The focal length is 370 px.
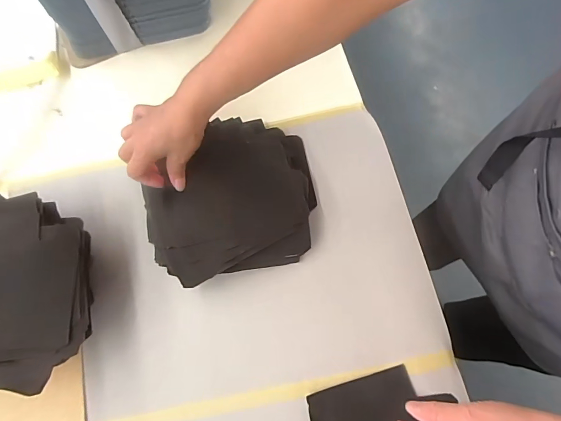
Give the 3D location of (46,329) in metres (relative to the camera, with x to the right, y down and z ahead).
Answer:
(-0.263, 0.133, 0.411)

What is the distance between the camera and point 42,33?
1.890 ft

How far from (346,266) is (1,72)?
64.7cm

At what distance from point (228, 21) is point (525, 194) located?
512mm

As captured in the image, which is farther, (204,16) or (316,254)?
(204,16)

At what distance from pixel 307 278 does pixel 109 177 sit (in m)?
0.32

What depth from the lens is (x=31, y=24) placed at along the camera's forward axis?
581mm

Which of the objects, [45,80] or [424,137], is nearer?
[45,80]

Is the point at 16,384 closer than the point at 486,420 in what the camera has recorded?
No

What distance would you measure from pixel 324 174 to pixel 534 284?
0.31 meters

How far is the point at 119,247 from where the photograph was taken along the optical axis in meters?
0.50

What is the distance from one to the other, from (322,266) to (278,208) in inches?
3.83

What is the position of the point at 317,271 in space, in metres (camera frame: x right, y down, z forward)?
(0.049, 0.080, 0.482)

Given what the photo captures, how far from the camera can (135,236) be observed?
50.5 centimetres

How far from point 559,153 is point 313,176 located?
0.905 feet

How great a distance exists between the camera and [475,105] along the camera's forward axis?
1325 millimetres

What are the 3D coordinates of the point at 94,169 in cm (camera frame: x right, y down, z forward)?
(-26.9, -6.0, 53.0)

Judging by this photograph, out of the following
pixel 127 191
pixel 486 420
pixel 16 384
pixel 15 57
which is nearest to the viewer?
pixel 486 420

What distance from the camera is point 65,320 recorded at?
1.367 feet

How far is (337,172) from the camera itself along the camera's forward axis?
518 mm

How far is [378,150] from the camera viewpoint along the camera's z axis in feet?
1.70

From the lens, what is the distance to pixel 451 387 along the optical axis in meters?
0.43

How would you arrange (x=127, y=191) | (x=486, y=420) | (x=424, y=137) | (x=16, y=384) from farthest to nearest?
(x=424, y=137), (x=127, y=191), (x=16, y=384), (x=486, y=420)
